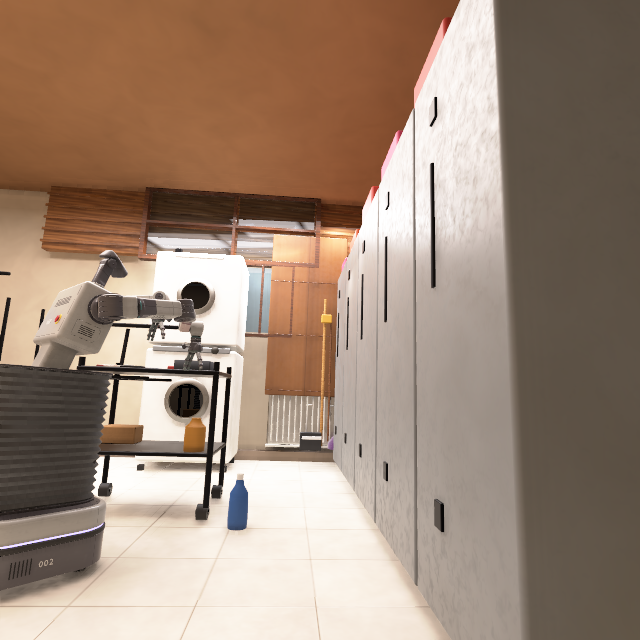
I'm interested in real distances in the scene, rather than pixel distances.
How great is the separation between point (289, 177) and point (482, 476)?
393.4 centimetres

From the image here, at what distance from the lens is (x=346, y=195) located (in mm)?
4722

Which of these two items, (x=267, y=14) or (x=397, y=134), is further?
(x=267, y=14)

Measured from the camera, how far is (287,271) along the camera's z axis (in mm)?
4643

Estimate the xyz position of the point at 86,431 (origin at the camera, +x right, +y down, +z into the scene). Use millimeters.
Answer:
(-984, 470, 1741)

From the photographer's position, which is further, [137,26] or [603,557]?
[137,26]

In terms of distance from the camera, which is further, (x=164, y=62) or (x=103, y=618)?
(x=164, y=62)

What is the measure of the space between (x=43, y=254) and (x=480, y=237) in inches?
204.52

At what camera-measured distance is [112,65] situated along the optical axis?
2.926 metres

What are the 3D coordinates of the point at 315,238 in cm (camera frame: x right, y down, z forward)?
(-5.2, -93.4, 473.4)

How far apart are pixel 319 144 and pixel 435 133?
8.324 ft

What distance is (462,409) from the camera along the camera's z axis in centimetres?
111.9

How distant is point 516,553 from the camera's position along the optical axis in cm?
83.0

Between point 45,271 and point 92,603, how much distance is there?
4.348 m

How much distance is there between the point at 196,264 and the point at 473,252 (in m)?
3.357

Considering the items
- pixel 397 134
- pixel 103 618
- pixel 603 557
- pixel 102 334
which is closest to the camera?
pixel 603 557

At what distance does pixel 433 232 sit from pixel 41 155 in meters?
4.370

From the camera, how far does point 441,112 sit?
140.0 centimetres

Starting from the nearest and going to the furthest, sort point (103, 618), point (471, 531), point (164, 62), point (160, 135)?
point (471, 531) < point (103, 618) < point (164, 62) < point (160, 135)

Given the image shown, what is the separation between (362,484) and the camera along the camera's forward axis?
2511 mm

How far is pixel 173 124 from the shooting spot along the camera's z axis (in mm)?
3558

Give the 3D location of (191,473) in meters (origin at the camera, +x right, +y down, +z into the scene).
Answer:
(-1.135, 1.355, 3.649)

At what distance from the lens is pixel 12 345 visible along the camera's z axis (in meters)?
4.569
